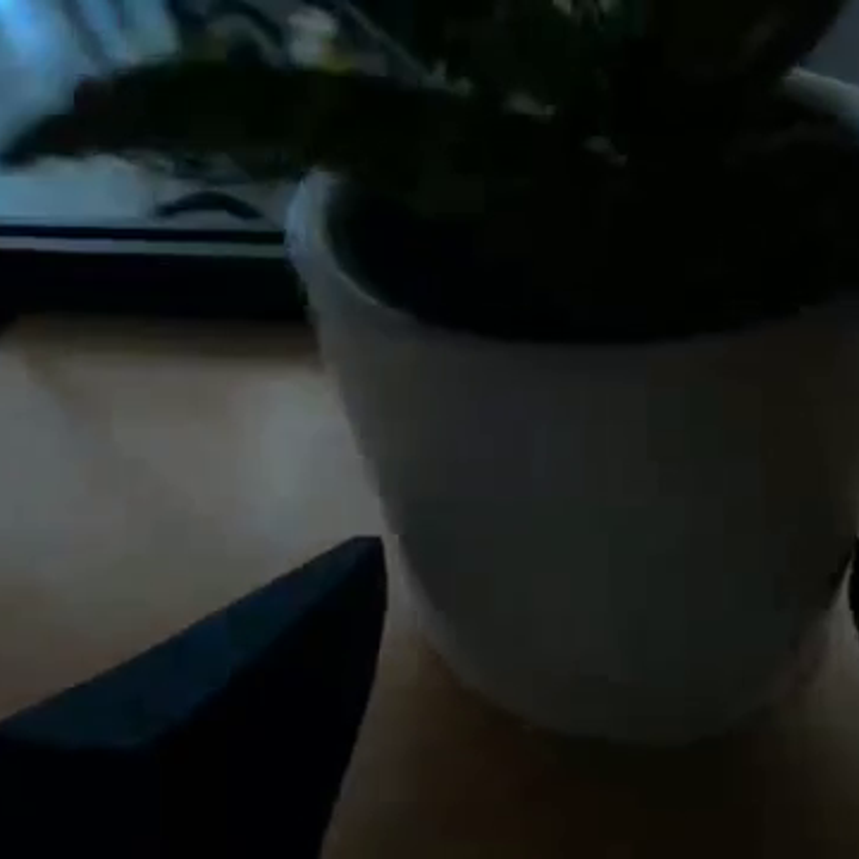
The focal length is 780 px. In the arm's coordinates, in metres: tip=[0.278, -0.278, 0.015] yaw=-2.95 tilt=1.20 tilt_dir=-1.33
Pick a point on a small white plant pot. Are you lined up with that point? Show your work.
Small white plant pot: at (616, 454)
Where the gripper would land if lowered straight down: (611, 562)
Error right in the picture ~ 0.001 m
Error up in the picture ~ -0.015 m, ignoring height (the point only appears above the landing spot because of the viewpoint)
Picture right, in the arm's axes = (cos(yaw), sin(yaw)) = (cos(-2.95), sin(-2.95)) = (-0.982, -0.190)
Picture up, in the arm's axes = (-sin(yaw), cos(yaw)) = (0.190, -0.982)
Move = error right * picture right + error up * picture up = 0.001 * (-0.982, -0.190) + (-0.015) * (0.190, -0.982) = (-0.004, 0.015) m
New position = tip + move = (0.278, -0.278) + (-0.004, 0.015) = (0.274, -0.263) m
Length of the move = sqrt((-0.004)**2 + 0.015**2) = 0.016 m
Lined up (within 0.02 m)? 0.016 < 0.02, so yes
